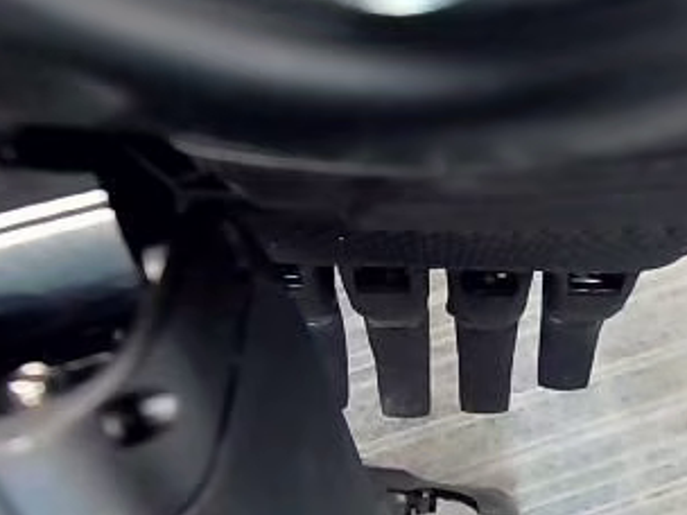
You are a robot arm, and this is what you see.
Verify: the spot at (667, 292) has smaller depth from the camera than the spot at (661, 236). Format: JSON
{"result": false}

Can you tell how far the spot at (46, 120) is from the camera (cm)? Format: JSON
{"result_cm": 6}

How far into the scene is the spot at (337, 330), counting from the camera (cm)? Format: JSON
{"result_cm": 15}

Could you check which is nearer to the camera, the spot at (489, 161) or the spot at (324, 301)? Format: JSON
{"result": "spot at (489, 161)"}

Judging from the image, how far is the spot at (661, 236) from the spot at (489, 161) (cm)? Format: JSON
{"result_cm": 3}

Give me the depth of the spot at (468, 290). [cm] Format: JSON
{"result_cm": 13}

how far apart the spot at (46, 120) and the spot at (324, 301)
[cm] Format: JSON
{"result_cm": 8}

